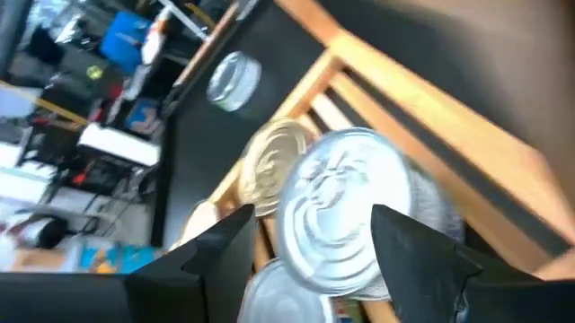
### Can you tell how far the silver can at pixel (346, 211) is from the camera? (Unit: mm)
139 mm

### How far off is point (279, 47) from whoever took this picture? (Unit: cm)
39.5 cm

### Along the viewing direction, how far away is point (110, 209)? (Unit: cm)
411.6 cm

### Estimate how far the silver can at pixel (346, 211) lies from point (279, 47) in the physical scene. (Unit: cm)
31.7 cm

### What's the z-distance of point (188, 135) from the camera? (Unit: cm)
54.4 cm

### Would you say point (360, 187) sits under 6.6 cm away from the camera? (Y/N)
N

